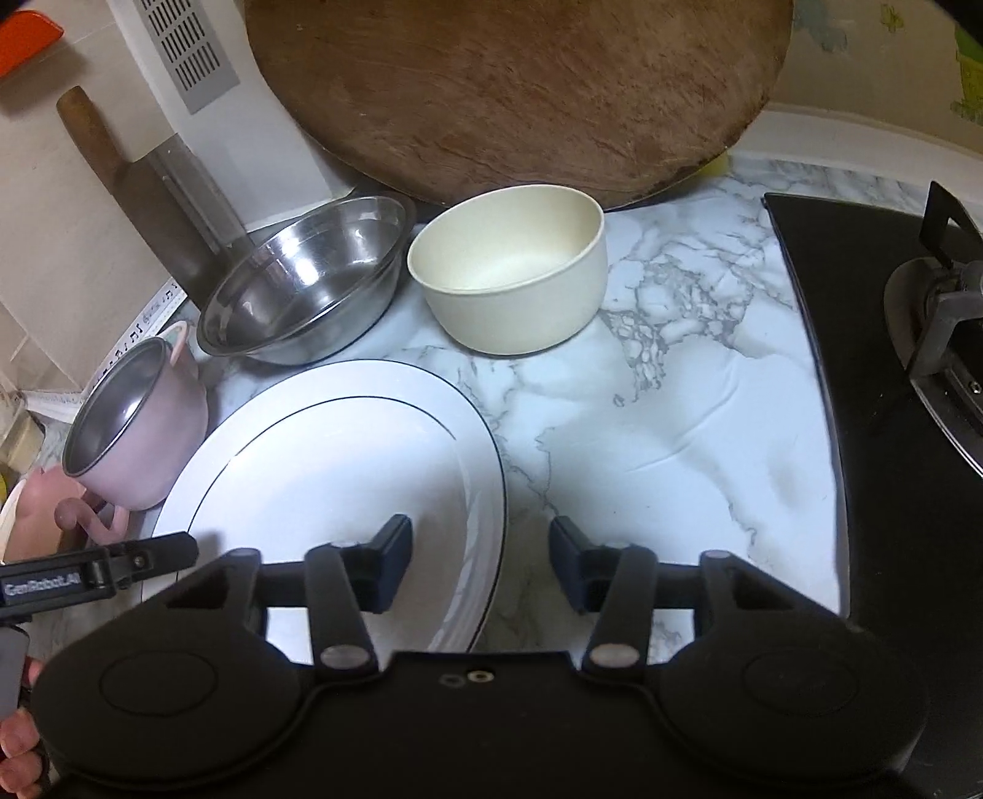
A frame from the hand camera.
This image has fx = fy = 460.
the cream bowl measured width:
9.5 centimeters
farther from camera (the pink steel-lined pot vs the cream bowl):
the cream bowl
